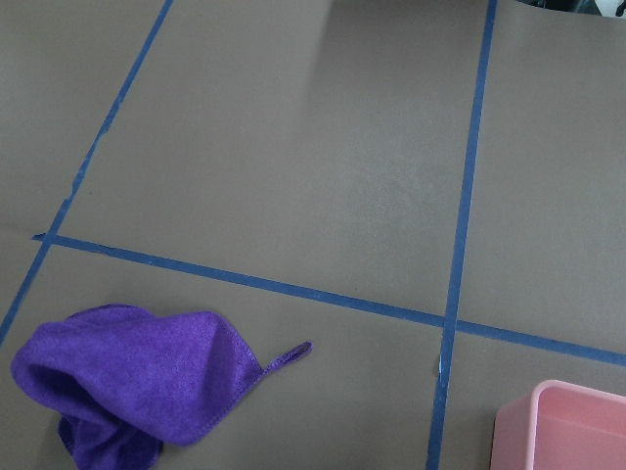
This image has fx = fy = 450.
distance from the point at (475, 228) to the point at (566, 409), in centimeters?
About 17.2 cm.
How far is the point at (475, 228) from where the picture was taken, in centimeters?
About 43.6 cm.
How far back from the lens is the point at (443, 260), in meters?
About 0.425 m.
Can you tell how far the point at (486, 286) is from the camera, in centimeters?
About 41.3 cm.
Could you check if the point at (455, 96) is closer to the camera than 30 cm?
No.
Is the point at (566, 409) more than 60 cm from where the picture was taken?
No.
